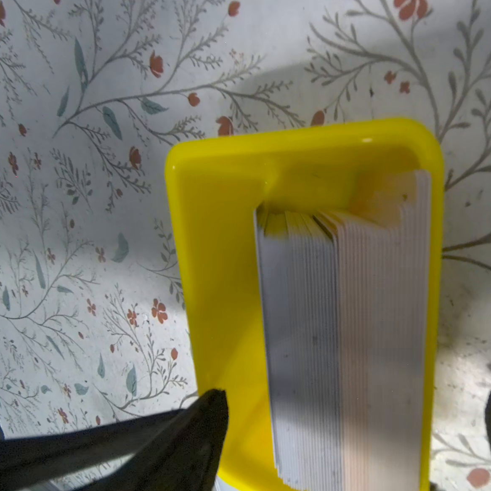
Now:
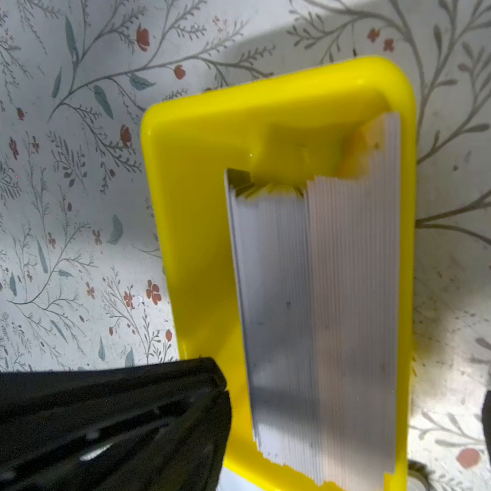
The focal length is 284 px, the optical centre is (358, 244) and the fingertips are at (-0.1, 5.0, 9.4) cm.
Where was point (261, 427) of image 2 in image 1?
[282, 455]
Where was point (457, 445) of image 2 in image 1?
[468, 465]
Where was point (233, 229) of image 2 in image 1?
[261, 266]
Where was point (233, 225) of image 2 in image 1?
[261, 262]
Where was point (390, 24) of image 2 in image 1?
[406, 68]
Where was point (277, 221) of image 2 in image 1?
[305, 261]
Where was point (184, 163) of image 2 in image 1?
[207, 196]
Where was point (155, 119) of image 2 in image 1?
[181, 156]
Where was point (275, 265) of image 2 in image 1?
[303, 302]
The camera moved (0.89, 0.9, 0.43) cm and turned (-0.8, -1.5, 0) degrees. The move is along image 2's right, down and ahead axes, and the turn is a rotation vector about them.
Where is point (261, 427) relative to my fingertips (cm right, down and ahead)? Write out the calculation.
Same point in image 1: (282, 455)
Lens distortion: small
Without the rotation = (282, 455) rotated by (0.8, 1.5, 0) degrees = (291, 448)
Parallax in x = 291 − 261 = 30 px
Pixels from centre = 291 − 358 = -67 px
Depth = (focal length × move right − pixels from centre × move ahead) ÷ parallax = (284 × 0.89 − (-67) × 0.43) ÷ 30 = (252.76 − (-28.81)) ÷ 30 = 281.57 ÷ 30 = 9.4 cm
Right of the camera ≈ -3.2 cm
Down from the camera ≈ 5.7 cm
Offset = (right, down, depth) − fingertips = (-3.2, 5.7, 9.4) − (-0.1, 5.0, 9.4) = (-3.1, 0.7, 0.0) cm
Between the fingers? maybe
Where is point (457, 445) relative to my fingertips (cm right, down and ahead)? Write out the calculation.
Same point in image 1: (468, 465)
Lens distortion: small
Without the rotation = (468, 465) rotated by (0.8, 1.5, 0) degrees = (475, 461)
Parallax in x = 475 − 457 = 18 px
Pixels from centre = 475 − 358 = 117 px
Depth = (focal length × move right − pixels from centre × move ahead) ÷ parallax = (284 × 0.89 − 117 × 0.43) ÷ 18 = (252.76 − 50.31) ÷ 18 = 202.45 ÷ 18 = 11.2 cm
Right of the camera ≈ 4.0 cm
Down from the camera ≈ 7.4 cm
Offset = (right, down, depth) − fingertips = (4.0, 7.4, 11.2) − (-0.1, 5.0, 9.4) = (4.1, 2.4, 1.8) cm
Between the fingers? no
